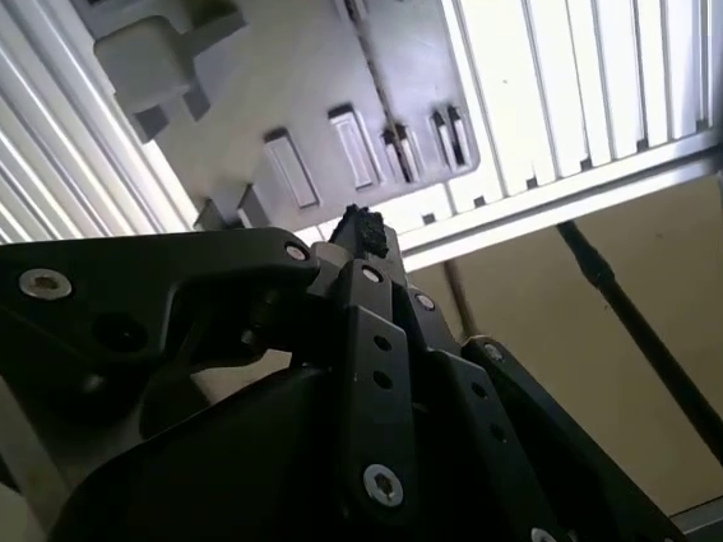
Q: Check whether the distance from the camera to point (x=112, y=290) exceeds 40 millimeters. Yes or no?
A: Yes
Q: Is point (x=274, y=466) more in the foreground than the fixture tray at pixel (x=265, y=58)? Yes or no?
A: Yes
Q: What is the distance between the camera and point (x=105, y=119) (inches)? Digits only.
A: 13.4
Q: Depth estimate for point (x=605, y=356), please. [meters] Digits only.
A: 1.432
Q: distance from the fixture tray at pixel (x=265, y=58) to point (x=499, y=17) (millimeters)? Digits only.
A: 148
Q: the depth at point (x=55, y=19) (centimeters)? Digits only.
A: 30.5
